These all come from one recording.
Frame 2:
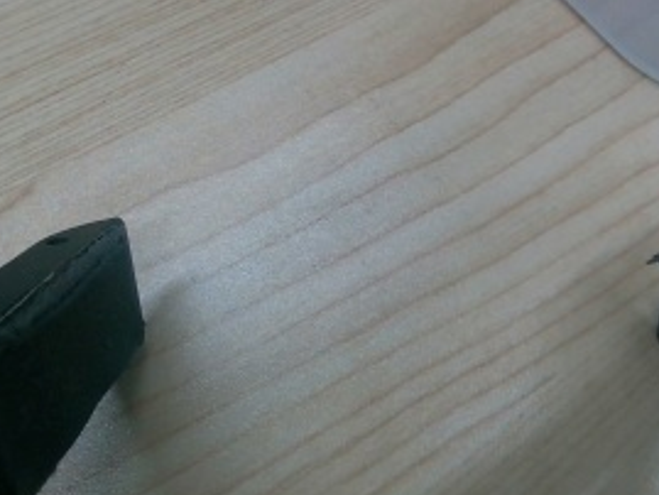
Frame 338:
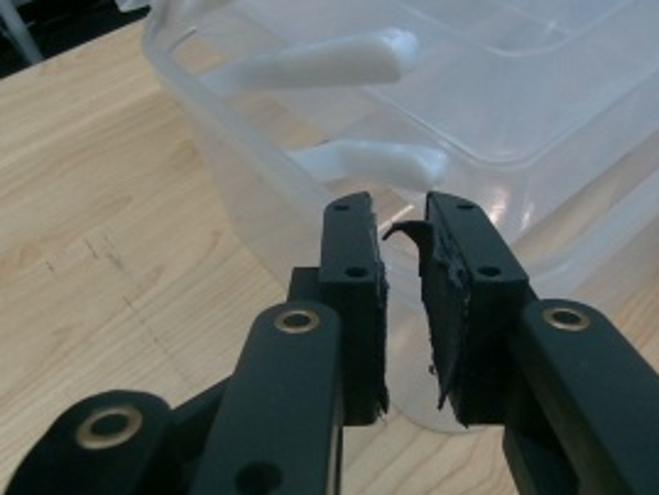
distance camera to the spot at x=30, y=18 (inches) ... 69.2
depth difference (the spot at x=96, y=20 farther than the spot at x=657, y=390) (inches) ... 68.2
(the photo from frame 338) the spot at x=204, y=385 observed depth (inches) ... 8.7
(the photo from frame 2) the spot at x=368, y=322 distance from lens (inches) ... 3.8
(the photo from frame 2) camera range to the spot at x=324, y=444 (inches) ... 3.5
